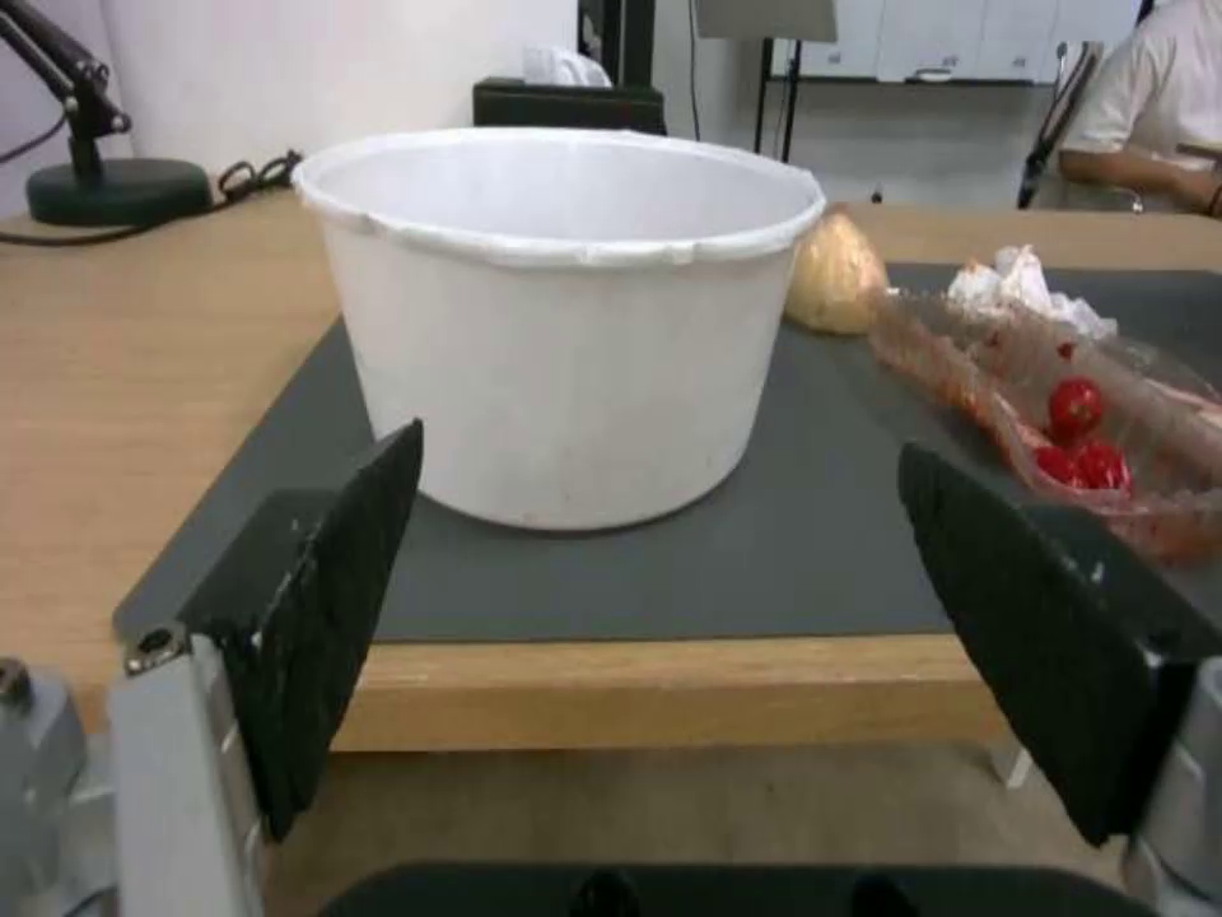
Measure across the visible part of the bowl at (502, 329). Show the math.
Real size ≈ 17.0 cm
Edges: (346, 329), (777, 329)
Size in pixels = 777 − 346 = 431 px
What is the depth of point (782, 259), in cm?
23.0
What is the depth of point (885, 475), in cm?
29.2
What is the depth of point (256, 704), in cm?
7.6
